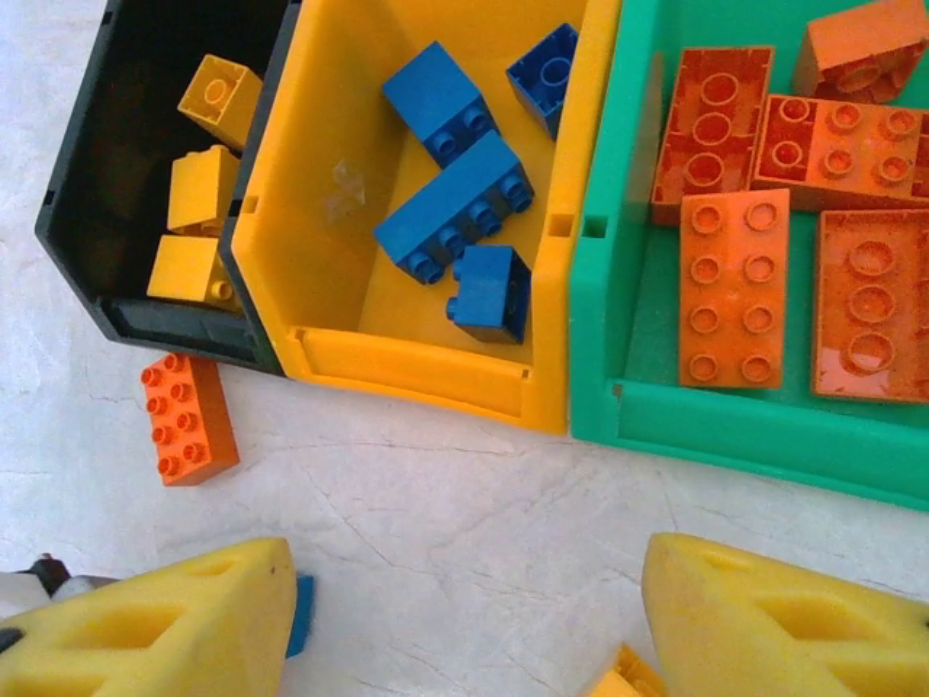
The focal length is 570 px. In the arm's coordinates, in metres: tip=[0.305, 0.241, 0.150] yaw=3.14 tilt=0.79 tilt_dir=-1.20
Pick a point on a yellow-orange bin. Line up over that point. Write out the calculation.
Yellow-orange bin: pixel (305, 254)
Spot straight below the gripper: (589, 528)
Offset right in the picture: about -0.094 m
Offset up in the picture: about 0.105 m
Picture right, in the arm's axes = (cos(yaw), sin(yaw)) = (cos(3.14), sin(3.14)) = (-1.000, 0.002)
Picture up, in the arm's axes = (-sin(yaw), cos(yaw)) = (-0.002, -1.000)
Move = offset right * picture right + offset up * picture up = -0.094 * (-1.000, 0.002) + 0.105 * (-0.002, -1.000) = (0.094, -0.105) m
New position = tip + move = (0.305, 0.241) + (0.094, -0.105) = (0.399, 0.136) m
Distance to move = sqrt(0.094^2 + (-0.105)^2) = 0.141 m
Lined up already (within 0.02 m)? 0.141 >= 0.02, so no
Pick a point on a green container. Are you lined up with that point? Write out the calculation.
Green container: pixel (862, 449)
Spot straight below the gripper: (589, 528)
Offset right in the picture: about 0.083 m
Offset up in the picture: about 0.023 m
Picture right, in the arm's axes = (cos(yaw), sin(yaw)) = (cos(3.14), sin(3.14)) = (-1.000, 0.002)
Picture up, in the arm's axes = (-sin(yaw), cos(yaw)) = (-0.002, -1.000)
Move = offset right * picture right + offset up * picture up = 0.083 * (-1.000, 0.002) + 0.023 * (-0.002, -1.000) = (-0.083, -0.023) m
New position = tip + move = (0.305, 0.241) + (-0.083, -0.023) = (0.222, 0.218) m
Distance to move = sqrt((-0.083)^2 + (-0.023)^2) = 0.086 m
Lined up (within 0.02 m)? 0.086 >= 0.02, so no
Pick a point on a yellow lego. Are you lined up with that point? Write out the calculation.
Yellow lego: pixel (221, 98)
Spot straight below the gripper: (589, 528)
Offset right in the picture: about -0.155 m
Offset up in the picture: about 0.201 m
Picture right, in the arm's axes = (cos(yaw), sin(yaw)) = (cos(3.14), sin(3.14)) = (-1.000, 0.002)
Picture up, in the arm's axes = (-sin(yaw), cos(yaw)) = (-0.002, -1.000)
Move = offset right * picture right + offset up * picture up = -0.155 * (-1.000, 0.002) + 0.201 * (-0.002, -1.000) = (0.155, -0.201) m
New position = tip + move = (0.305, 0.241) + (0.155, -0.201) = (0.460, 0.040) m
Distance to move = sqrt(0.155^2 + (-0.201)^2) = 0.254 m
Lined up (within 0.02 m)? 0.254 >= 0.02, so no
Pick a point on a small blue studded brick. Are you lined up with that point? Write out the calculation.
Small blue studded brick: pixel (430, 93)
Spot straight below the gripper: (589, 528)
Offset right in the picture: about -0.047 m
Offset up in the picture: about 0.177 m
Picture right, in the arm's axes = (cos(yaw), sin(yaw)) = (cos(3.14), sin(3.14)) = (-1.000, 0.002)
Picture up, in the arm's axes = (-sin(yaw), cos(yaw)) = (-0.002, -1.000)
Move = offset right * picture right + offset up * picture up = -0.047 * (-1.000, 0.002) + 0.177 * (-0.002, -1.000) = (0.047, -0.177) m
New position = tip + move = (0.305, 0.241) + (0.047, -0.177) = (0.352, 0.064) m
Distance to move = sqrt(0.047^2 + (-0.177)^2) = 0.183 m
Lined up (within 0.02 m)? 0.183 >= 0.02, so no
